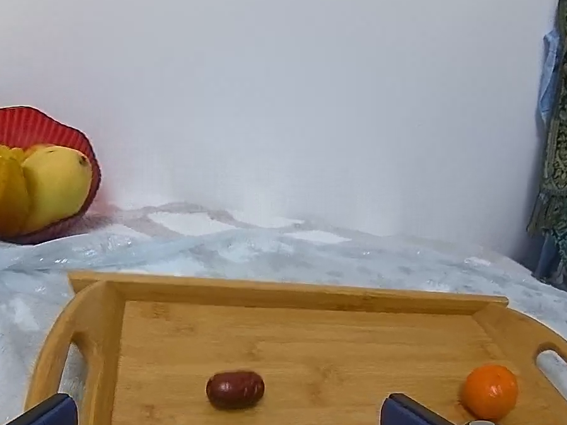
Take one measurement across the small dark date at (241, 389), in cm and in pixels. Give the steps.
True size ~ 3.2 cm
Edge pixels: (206, 391), (264, 388)
Apparent size = sqrt((264 - 206)**2 + (391 - 388)**2) = 58 px
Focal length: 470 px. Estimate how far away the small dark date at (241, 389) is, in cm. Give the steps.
Distance from the camera = focal length * true size / apparent size = 470 * 3.2 / 58 = 25.9 cm
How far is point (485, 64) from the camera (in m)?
0.601
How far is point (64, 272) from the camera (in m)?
0.365
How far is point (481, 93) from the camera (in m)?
0.623
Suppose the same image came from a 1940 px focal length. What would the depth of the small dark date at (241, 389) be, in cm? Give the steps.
Distance from the camera = focal length * true size / apparent size = 1940 * 3.2 / 58 = 107.0 cm
